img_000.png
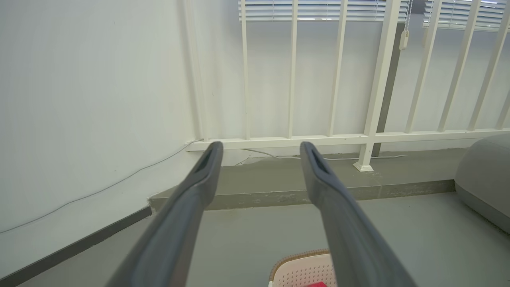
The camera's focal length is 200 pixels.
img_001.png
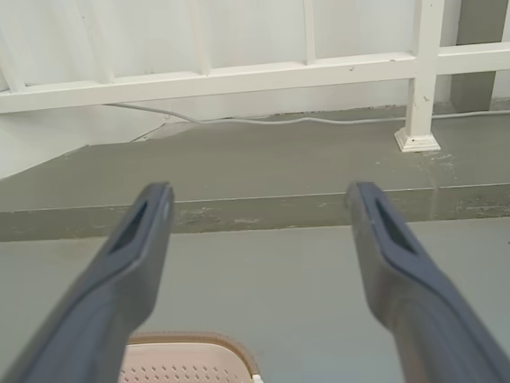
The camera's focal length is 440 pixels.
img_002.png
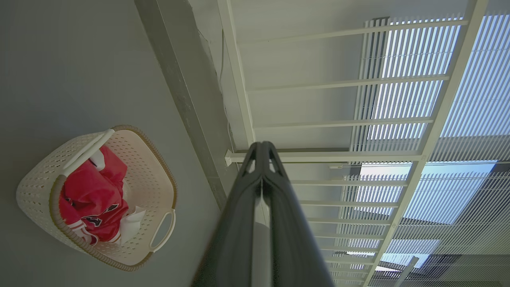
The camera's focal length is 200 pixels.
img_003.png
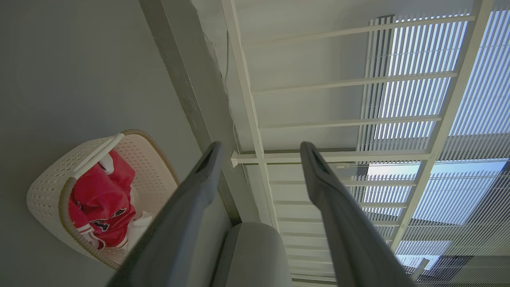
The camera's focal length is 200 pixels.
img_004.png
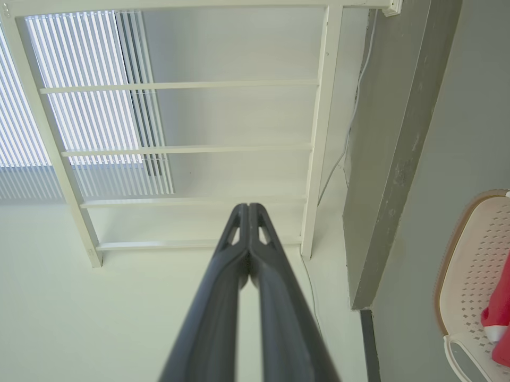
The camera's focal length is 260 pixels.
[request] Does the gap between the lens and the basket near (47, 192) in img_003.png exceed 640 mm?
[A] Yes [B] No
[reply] [B] No
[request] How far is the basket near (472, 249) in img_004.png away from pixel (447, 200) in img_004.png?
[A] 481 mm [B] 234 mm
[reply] [B] 234 mm
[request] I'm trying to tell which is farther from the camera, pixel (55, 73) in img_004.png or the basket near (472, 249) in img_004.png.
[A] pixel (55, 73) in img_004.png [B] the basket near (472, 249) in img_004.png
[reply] [A] pixel (55, 73) in img_004.png
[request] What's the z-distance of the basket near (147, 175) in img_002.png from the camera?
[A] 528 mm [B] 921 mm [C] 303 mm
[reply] [A] 528 mm
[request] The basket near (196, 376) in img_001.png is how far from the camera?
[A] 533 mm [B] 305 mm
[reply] [A] 533 mm
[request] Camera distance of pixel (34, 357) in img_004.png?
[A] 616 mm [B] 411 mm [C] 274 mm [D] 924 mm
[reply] [D] 924 mm
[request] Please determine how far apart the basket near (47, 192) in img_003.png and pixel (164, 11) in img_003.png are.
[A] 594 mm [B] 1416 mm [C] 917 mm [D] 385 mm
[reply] [A] 594 mm
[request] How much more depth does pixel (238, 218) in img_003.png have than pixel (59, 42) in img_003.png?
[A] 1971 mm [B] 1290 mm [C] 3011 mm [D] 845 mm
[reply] [D] 845 mm
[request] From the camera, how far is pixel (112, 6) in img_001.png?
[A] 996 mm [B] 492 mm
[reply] [A] 996 mm
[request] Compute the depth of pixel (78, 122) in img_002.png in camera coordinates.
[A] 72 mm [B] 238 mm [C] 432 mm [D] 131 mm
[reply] [C] 432 mm
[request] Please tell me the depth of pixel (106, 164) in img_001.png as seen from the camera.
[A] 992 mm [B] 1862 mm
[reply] [A] 992 mm
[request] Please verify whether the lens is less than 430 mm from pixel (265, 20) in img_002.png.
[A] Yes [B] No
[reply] [B] No
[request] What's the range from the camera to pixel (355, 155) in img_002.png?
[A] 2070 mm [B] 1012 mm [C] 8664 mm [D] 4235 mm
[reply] [B] 1012 mm
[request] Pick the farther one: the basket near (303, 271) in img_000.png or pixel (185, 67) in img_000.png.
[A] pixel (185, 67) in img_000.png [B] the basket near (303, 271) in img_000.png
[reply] [A] pixel (185, 67) in img_000.png
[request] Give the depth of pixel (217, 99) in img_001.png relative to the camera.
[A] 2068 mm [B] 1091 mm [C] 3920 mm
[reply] [B] 1091 mm
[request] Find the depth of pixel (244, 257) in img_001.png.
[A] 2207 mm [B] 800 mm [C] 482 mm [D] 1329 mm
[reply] [B] 800 mm
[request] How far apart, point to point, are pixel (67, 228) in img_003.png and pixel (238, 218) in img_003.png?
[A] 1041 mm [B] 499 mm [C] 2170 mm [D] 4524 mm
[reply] [A] 1041 mm
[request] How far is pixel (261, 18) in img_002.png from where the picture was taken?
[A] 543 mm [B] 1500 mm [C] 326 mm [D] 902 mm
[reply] [D] 902 mm
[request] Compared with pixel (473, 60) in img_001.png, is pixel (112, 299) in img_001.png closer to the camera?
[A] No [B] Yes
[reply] [B] Yes
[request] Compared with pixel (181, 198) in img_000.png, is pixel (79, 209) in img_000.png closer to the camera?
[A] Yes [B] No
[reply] [B] No
